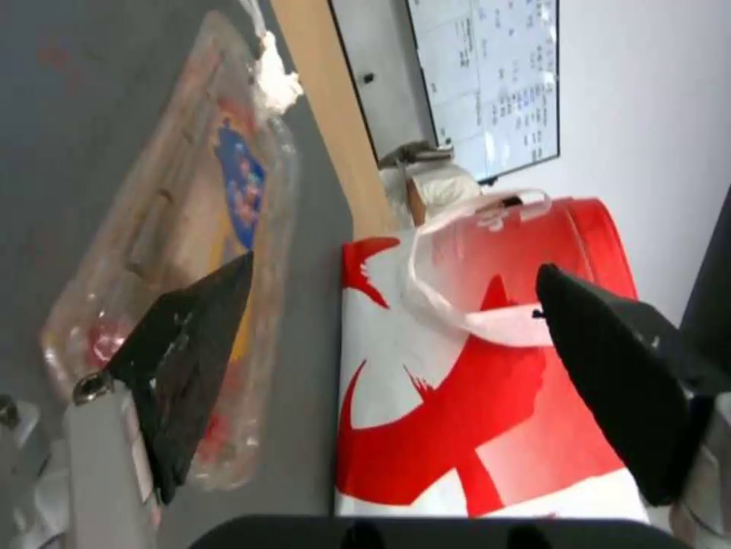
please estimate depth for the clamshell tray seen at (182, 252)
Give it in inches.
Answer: 8.7 in
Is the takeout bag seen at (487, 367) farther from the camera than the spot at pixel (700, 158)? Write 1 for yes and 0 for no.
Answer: 0
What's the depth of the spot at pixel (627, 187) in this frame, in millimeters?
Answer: 3134 mm
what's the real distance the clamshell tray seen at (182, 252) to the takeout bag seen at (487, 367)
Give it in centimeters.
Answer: 23.3 cm
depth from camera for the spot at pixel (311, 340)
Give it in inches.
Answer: 14.4 in
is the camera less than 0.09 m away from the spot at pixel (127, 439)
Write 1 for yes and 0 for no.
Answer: 1
